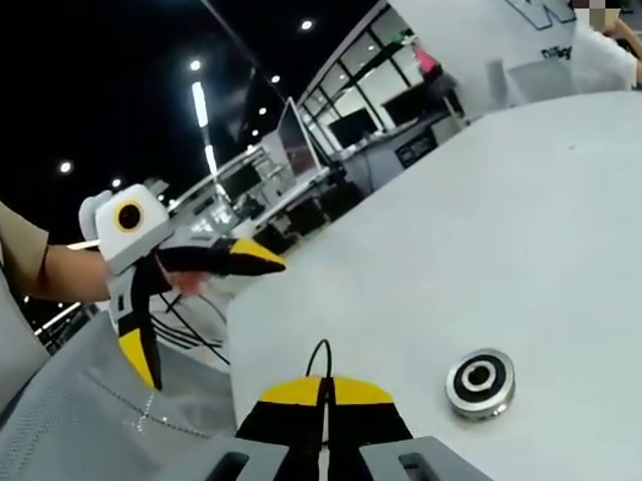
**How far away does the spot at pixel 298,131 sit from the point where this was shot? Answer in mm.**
723 mm

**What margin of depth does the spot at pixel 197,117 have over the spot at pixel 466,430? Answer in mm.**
2976 mm

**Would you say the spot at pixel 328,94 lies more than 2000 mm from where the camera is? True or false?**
true

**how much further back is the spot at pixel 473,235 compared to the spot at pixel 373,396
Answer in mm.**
180 mm

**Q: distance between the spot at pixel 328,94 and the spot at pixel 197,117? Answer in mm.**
2283 mm

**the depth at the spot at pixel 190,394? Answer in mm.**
230 mm

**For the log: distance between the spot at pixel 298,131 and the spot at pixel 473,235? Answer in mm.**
613 mm

